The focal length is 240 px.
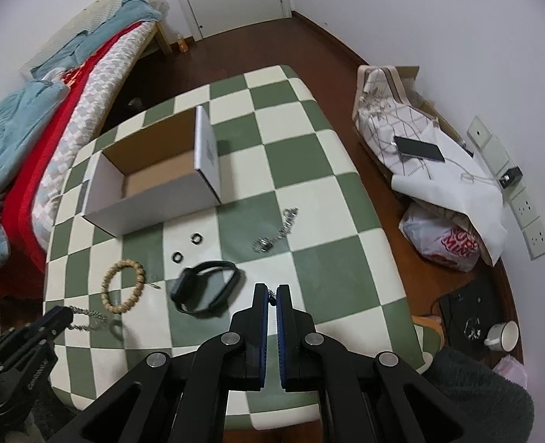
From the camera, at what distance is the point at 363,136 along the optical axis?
26.41 inches

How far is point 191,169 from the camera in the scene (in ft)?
1.042

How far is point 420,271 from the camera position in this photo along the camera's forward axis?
0.602 metres

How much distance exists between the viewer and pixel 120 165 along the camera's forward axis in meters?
0.320

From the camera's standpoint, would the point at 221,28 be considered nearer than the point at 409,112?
No

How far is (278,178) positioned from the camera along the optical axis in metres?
0.288

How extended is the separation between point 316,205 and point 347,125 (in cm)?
77.3

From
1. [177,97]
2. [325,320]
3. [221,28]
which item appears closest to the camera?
[325,320]

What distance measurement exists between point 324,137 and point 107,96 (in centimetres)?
83.5

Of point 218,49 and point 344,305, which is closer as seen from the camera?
point 344,305

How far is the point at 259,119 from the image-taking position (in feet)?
1.122

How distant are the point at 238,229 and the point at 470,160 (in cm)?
65.7

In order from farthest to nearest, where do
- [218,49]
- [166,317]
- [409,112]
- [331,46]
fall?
[218,49], [331,46], [409,112], [166,317]

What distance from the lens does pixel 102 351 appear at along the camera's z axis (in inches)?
8.70

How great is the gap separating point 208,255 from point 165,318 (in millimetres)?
88

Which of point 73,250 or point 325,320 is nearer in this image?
point 325,320

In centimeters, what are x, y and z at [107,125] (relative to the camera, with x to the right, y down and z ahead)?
(-111.2, -66.3, 124.7)

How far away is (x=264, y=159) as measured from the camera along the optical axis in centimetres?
30.5

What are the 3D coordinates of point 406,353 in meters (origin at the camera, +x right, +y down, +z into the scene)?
(0.131, 0.127, 0.181)

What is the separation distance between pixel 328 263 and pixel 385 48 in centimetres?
106.2

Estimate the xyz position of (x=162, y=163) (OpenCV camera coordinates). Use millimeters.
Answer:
(-170, -91, 335)

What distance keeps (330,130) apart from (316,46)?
56.12 inches

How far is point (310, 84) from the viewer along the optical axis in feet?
3.441
